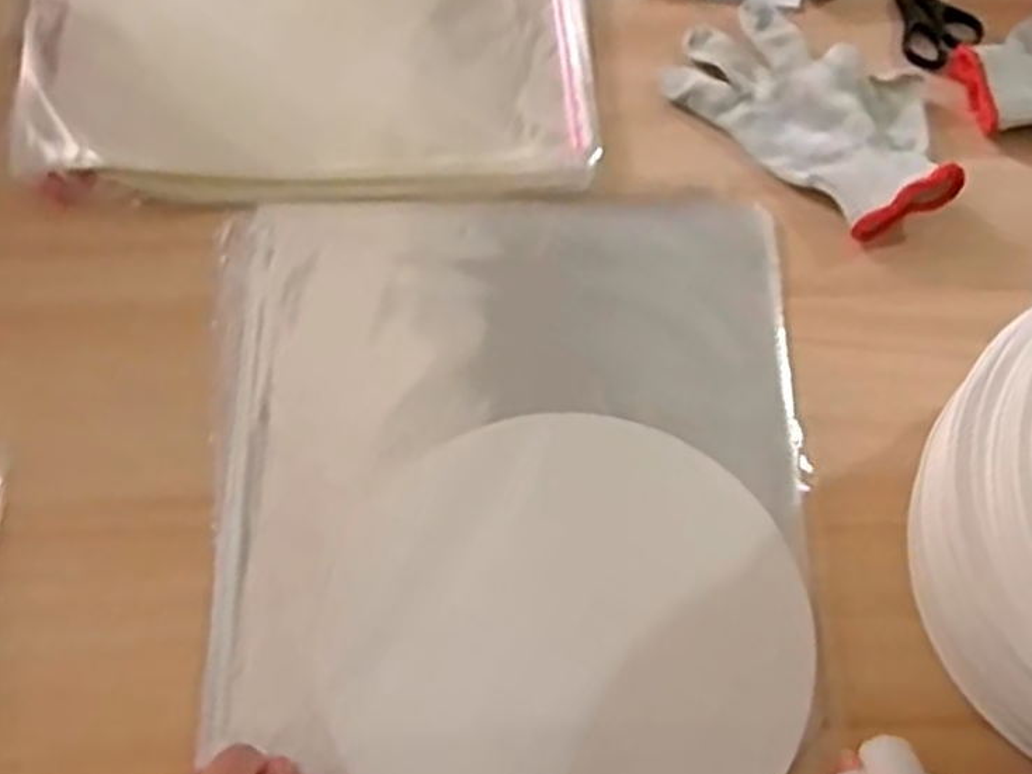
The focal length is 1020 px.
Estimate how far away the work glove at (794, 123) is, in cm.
61.8
